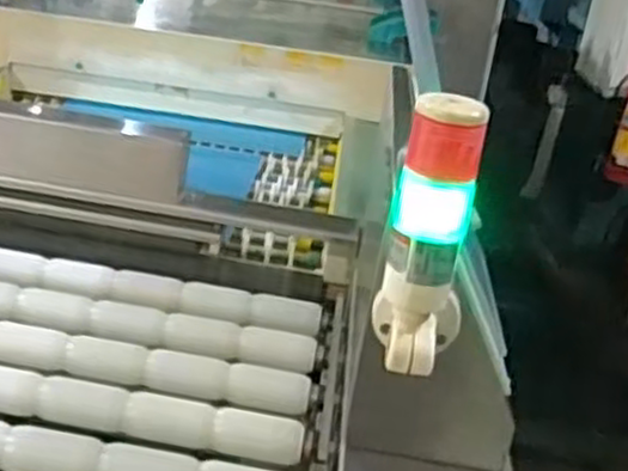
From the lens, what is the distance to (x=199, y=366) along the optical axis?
949 millimetres

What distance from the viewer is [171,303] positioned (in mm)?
1085

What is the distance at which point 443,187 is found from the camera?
1.933 ft

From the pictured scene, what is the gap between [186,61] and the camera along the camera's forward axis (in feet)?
5.651

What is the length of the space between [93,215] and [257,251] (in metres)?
0.251

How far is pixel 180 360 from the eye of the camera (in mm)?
945

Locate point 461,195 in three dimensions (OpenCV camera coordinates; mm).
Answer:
(102, -28, 598)

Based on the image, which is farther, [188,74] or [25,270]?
[188,74]

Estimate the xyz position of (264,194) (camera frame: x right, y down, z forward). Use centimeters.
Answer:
(-8.4, -7.1, 145.7)

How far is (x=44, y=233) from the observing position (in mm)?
1149

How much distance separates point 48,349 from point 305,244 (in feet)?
1.495

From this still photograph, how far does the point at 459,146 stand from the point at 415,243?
7.5 centimetres

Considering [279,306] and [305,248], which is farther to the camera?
[305,248]

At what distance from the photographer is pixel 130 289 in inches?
43.15

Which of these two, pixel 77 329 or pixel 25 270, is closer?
pixel 77 329

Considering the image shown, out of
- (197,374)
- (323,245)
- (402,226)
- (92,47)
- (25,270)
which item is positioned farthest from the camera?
(92,47)

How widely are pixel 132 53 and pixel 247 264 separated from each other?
76.7 cm

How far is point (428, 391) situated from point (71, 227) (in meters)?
0.601

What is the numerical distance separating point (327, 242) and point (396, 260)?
66.7cm

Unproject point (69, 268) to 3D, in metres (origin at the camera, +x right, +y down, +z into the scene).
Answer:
(-0.319, 0.043, 1.112)

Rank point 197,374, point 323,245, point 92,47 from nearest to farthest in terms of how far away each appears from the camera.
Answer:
point 197,374
point 323,245
point 92,47

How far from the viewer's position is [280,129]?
5.763 ft

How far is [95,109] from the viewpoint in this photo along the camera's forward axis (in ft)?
5.846
